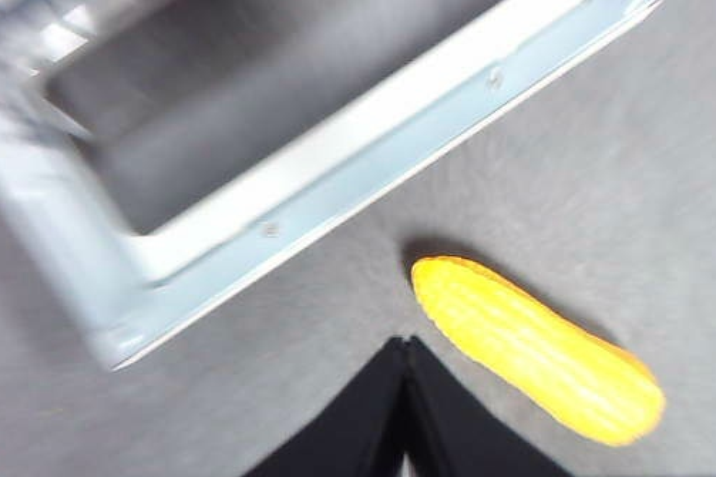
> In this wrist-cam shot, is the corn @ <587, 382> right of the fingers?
yes
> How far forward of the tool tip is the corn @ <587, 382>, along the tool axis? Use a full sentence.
Ignoring sideways offset, the corn @ <587, 382> is ahead of the fingertips along the gripper's pointing direction by 0.151 metres.
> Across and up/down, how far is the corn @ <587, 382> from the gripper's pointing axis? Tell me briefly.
Move the gripper 0.084 metres right and 0.101 metres down.
